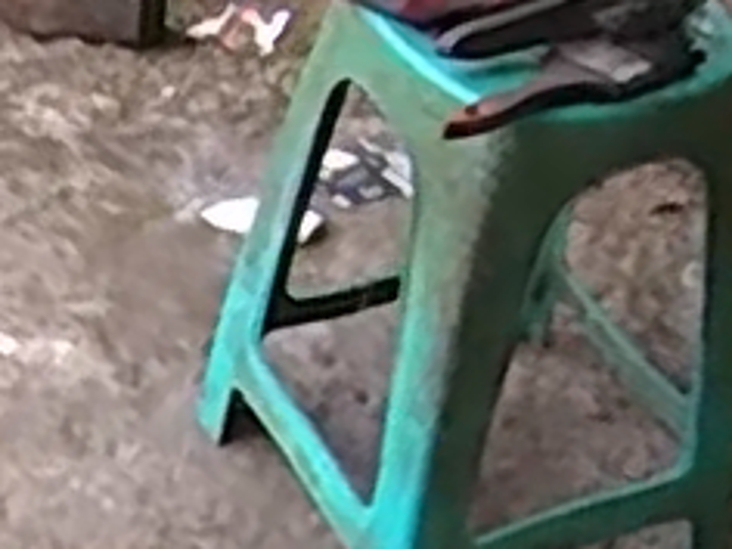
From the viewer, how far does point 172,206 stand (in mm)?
1744

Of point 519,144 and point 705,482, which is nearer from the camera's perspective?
point 519,144

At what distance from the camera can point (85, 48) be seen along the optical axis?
6.399 ft

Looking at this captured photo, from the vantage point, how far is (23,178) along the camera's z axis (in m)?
1.749

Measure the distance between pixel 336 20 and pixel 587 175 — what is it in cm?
21.9

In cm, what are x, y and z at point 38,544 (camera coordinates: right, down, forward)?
(-25.5, 21.0, 138.8)

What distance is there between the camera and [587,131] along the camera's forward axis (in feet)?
3.631

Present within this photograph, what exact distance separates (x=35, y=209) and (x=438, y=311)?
65.5 cm

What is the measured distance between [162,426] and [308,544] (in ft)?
0.543

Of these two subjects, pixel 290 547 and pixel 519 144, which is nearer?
pixel 519 144

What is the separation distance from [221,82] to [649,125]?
0.876 meters

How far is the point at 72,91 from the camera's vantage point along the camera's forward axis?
1.886 m

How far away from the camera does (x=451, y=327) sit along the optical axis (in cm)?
117.7

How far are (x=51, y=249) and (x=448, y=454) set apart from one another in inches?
22.20

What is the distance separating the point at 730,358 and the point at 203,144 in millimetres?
702

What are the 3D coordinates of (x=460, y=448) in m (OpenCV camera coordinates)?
(0.063, 0.118, 1.233)

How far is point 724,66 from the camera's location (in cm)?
117.4

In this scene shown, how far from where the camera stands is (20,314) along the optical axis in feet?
5.245

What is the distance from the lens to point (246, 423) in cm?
148.7

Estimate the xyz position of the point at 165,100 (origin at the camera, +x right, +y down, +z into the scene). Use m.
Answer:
(-0.212, -0.184, 1.882)
